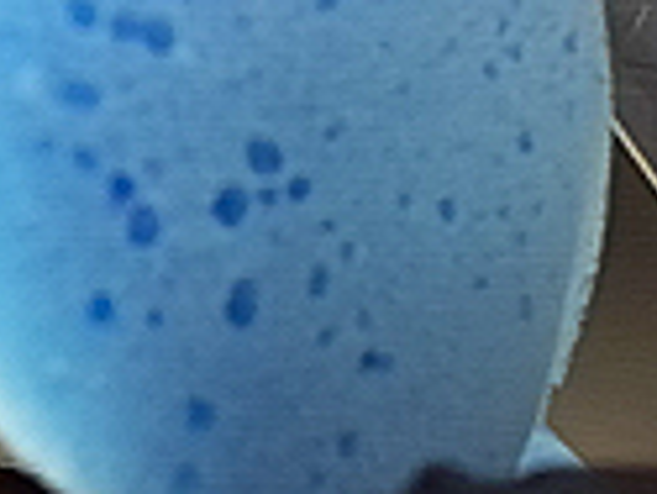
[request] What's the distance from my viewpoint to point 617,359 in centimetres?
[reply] around 24.7 centimeters
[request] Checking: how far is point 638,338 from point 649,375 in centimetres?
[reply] around 2.1 centimeters
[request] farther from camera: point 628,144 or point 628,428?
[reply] point 628,428
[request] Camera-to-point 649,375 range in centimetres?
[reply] around 24.5 centimeters
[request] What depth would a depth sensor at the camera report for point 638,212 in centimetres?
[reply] around 22.4 centimeters
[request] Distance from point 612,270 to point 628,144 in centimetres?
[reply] around 6.0 centimeters
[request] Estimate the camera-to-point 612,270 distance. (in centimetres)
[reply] around 23.4 centimeters
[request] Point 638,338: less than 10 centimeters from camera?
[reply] no
